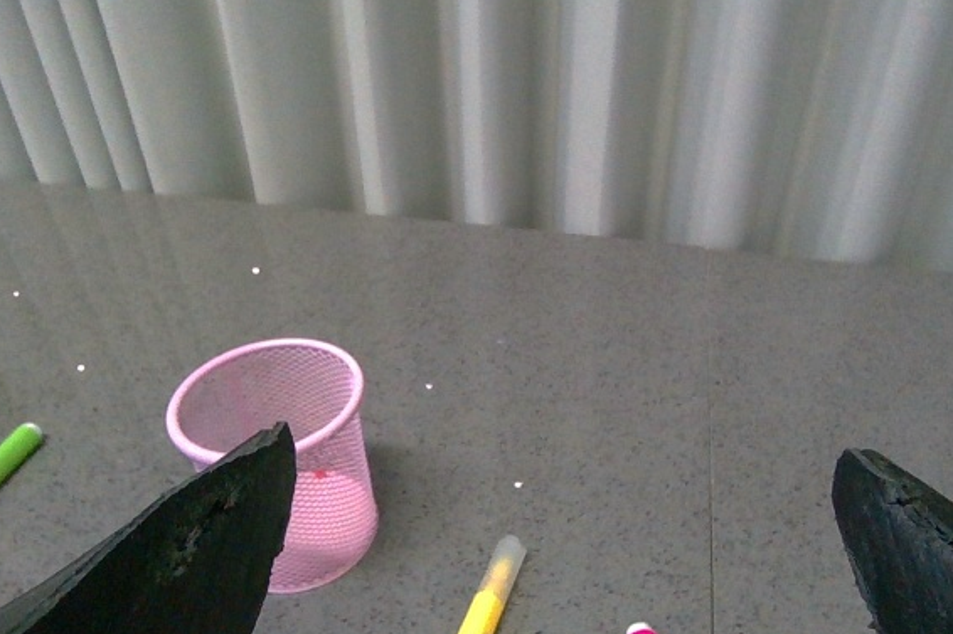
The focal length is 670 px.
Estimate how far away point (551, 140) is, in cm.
67.1
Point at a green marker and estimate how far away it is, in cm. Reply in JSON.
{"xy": [0, 463], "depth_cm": 39.5}
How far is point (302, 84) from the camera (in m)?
0.691
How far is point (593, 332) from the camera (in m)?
0.529
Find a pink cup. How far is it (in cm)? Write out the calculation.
Position in the image: (303, 382)
Edge pixels: (231, 351), (362, 552)
Apparent size = √((362 − 231)² + (552 − 351)²) = 240 px
Real size ≈ 12.4 cm
Depth = focal length × real size ÷ apparent size = 670 × 12.4 ÷ 240 = 34.6 cm
